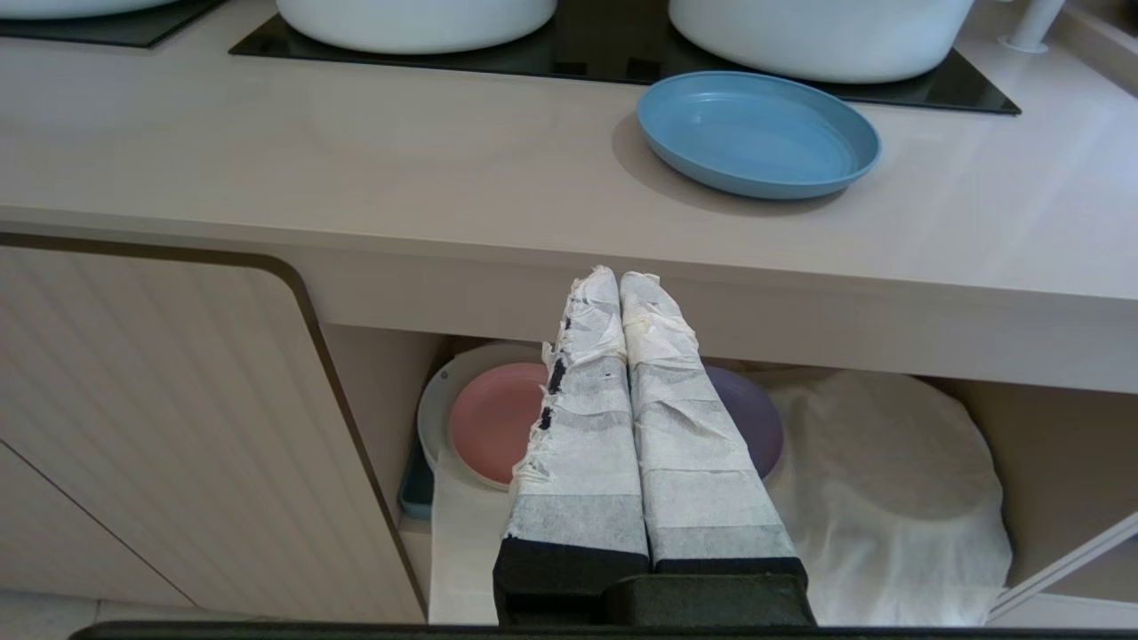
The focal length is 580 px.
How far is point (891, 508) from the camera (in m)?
0.709
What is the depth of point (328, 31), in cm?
56.7
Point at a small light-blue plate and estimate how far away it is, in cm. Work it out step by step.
Position in the image: (760, 136)
Edges: (637, 111), (876, 160)
Size in the image = √((876 − 637)² + (160 − 111)²) = 244 px
True size ≈ 19.1 cm
Depth = focal length × true size ÷ size in the image = 580 × 19.1 ÷ 244 = 45.4 cm
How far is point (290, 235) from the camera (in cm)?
38.7
